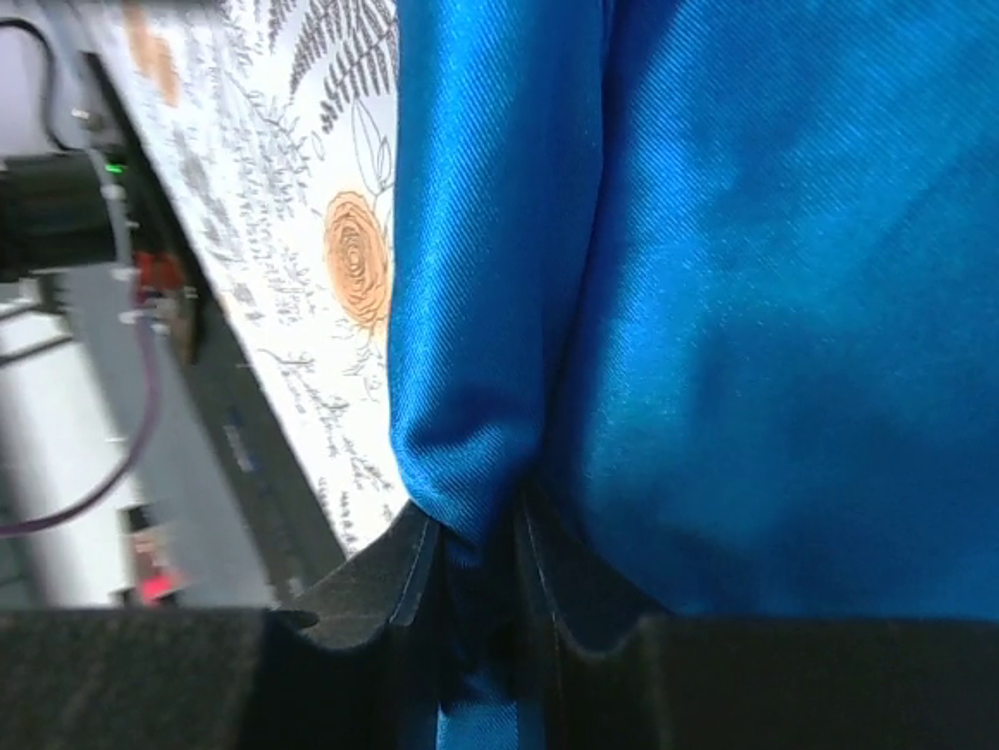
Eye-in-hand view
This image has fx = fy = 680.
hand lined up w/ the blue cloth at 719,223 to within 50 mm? Nope
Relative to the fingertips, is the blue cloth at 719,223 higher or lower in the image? Higher
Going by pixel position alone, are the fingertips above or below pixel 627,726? Above
